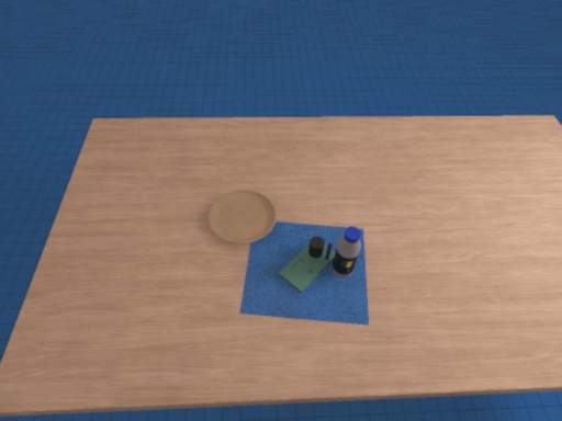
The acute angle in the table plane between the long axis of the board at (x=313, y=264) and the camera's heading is 39°.
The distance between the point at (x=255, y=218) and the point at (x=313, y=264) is 7 in.
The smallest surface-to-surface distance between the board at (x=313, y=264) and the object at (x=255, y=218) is 3 in.
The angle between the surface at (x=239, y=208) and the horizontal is 0°.
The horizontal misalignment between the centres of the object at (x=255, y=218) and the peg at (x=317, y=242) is 7 in.
